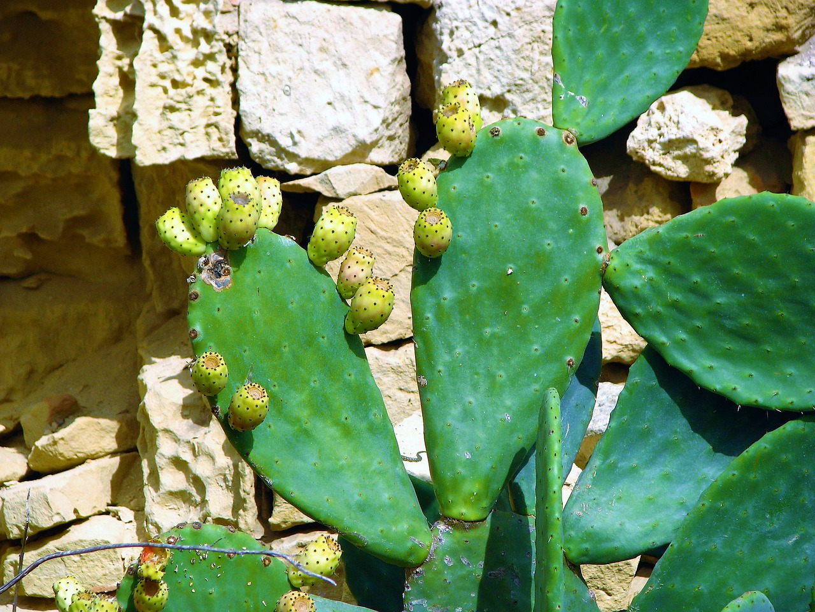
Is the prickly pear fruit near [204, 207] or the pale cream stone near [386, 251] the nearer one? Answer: the prickly pear fruit
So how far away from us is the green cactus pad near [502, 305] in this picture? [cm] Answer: 113.7 cm
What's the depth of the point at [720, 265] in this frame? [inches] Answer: 44.1 in
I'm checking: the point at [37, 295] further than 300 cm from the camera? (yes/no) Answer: no
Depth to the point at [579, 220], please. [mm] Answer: 1132 mm
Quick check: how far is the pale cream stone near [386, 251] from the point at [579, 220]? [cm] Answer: 41.9 cm
